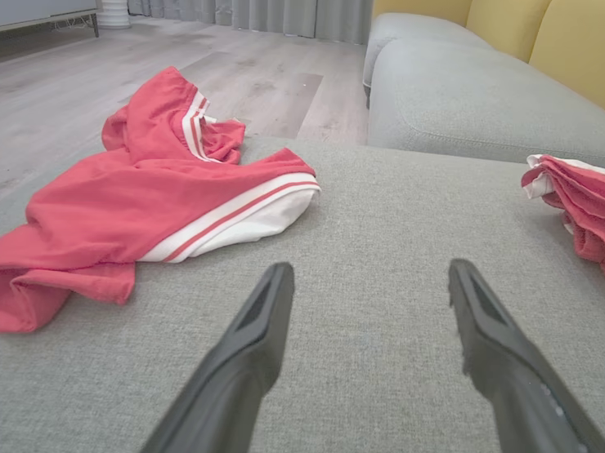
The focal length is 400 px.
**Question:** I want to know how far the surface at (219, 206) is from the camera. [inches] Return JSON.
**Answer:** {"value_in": 11.8}

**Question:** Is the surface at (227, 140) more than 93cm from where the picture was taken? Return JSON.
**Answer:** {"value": false}

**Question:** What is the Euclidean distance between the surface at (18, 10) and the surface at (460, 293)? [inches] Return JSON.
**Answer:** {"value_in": 109.2}

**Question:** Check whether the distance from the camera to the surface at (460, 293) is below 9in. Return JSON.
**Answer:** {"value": true}

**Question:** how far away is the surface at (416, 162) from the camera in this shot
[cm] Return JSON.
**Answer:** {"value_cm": 45.1}

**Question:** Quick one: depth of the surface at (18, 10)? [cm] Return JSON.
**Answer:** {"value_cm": 218.8}

